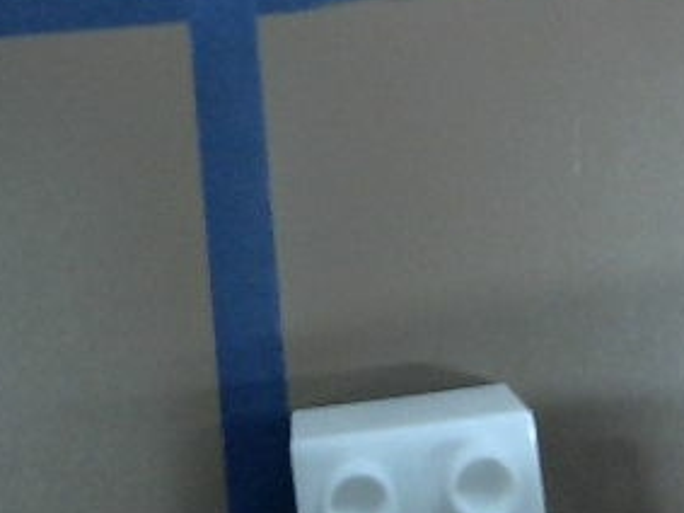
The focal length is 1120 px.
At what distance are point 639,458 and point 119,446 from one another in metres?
0.080

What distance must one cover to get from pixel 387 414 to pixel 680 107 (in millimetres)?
66

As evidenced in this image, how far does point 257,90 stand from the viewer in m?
0.168

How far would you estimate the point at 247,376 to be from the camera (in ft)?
0.564

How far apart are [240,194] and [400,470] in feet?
0.157

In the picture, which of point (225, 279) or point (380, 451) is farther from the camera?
point (225, 279)

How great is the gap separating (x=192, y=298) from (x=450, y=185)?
0.043m

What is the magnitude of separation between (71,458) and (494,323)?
0.068 metres

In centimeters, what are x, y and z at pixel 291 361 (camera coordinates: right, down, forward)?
(-0.8, 1.6, 17.3)

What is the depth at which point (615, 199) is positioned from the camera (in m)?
0.173

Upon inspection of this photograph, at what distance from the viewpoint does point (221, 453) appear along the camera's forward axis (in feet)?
0.567

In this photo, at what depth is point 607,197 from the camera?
6.82 inches

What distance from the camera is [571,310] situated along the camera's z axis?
0.572 ft

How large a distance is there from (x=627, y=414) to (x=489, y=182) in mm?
42

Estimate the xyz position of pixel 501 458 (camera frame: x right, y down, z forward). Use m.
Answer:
(0.021, 0.027, 0.151)

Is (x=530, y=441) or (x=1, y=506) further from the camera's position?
(x=1, y=506)

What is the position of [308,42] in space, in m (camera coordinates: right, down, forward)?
(-0.005, -0.033, 0.170)

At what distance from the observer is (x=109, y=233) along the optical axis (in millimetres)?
171

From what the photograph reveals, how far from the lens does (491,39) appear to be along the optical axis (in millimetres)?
171

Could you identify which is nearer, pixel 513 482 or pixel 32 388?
pixel 513 482

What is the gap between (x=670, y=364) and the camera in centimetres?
17.6
